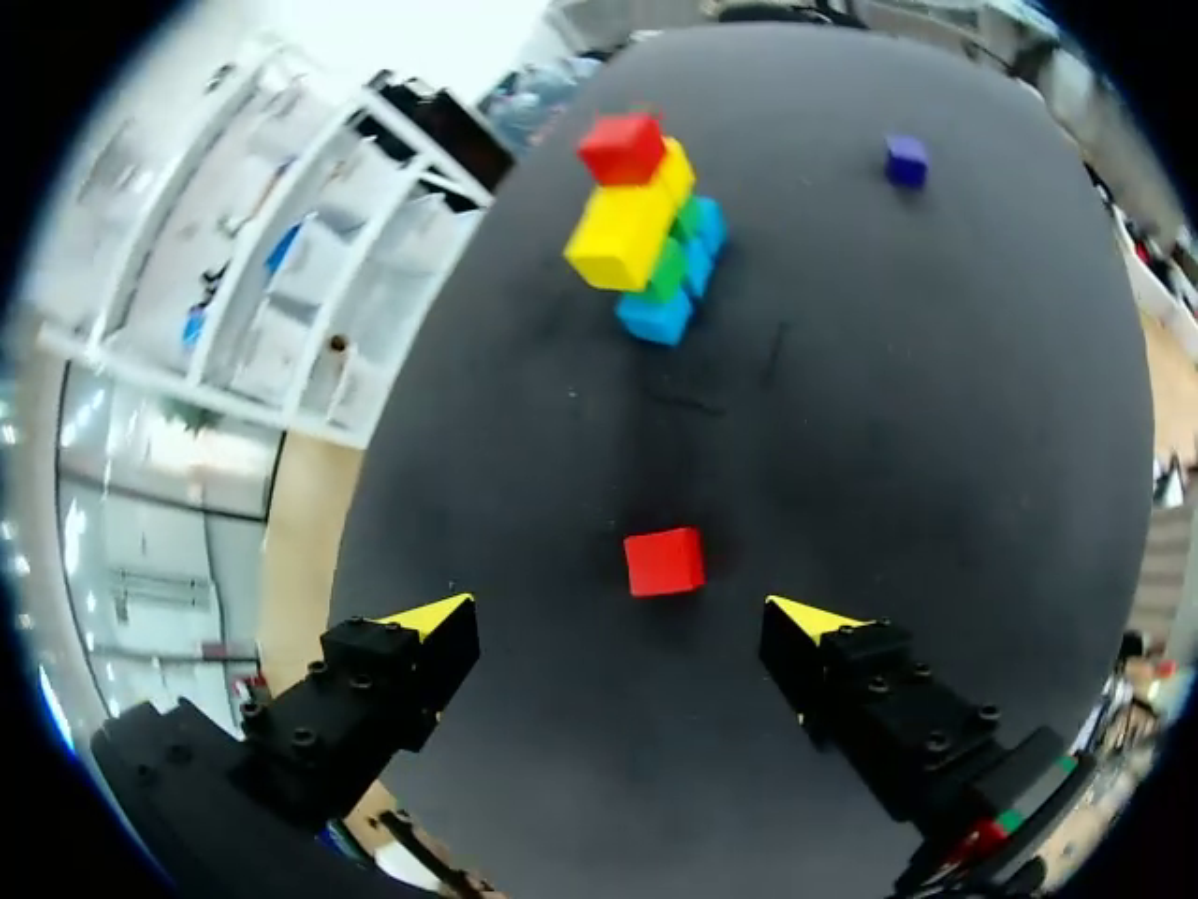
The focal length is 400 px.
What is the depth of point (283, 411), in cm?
98.2
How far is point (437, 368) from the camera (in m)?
0.33
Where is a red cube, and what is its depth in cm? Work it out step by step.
Location: (667, 557)
Edges: (660, 533), (669, 592)
Size in the image = √((669 − 660)² + (592 − 533)²) = 60 px
Real size ≈ 2.9 cm
Distance = focal length × real size ÷ size in the image = 400 × 2.9 ÷ 60 = 19.3 cm
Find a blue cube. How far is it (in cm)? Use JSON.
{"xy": [650, 319], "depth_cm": 21.4}
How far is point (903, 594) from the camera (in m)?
0.15
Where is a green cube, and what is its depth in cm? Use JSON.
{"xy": [667, 276], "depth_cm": 19.3}
